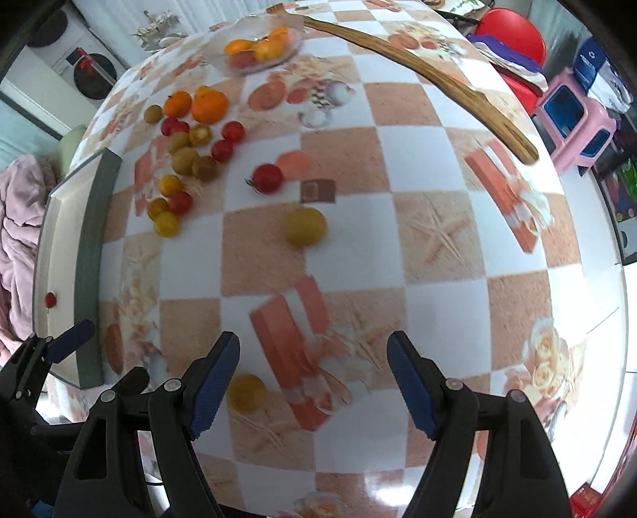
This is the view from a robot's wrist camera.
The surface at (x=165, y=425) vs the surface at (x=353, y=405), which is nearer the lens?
The surface at (x=165, y=425)

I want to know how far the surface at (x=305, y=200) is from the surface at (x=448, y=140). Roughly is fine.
13cm

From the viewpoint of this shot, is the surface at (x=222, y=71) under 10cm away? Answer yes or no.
No

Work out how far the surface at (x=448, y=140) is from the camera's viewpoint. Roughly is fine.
16cm

